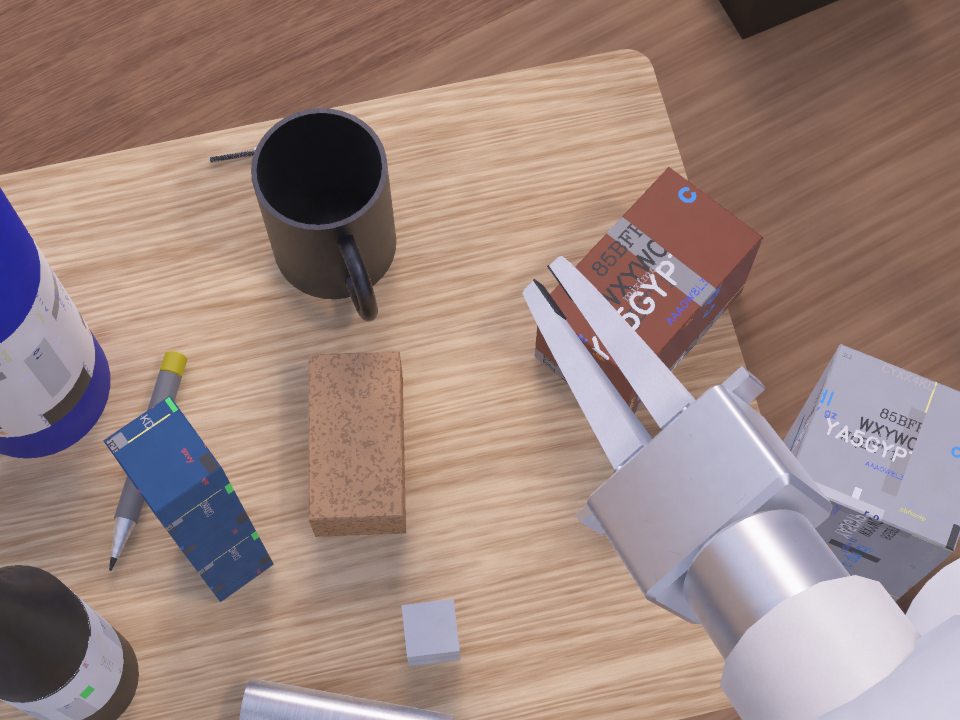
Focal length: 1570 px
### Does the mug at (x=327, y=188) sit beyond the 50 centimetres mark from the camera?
yes

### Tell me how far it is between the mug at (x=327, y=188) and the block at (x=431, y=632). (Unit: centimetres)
roughly 28.4 centimetres

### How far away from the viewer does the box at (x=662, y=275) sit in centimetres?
roughly 85.3 centimetres

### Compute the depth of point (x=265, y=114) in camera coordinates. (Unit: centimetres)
roughly 176.8 centimetres

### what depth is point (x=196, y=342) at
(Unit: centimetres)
roughly 92.4 centimetres

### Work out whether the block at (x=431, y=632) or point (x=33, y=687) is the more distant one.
the block at (x=431, y=632)

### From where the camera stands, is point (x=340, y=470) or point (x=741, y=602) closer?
point (x=741, y=602)

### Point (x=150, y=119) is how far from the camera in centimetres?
roughly 176.6 centimetres

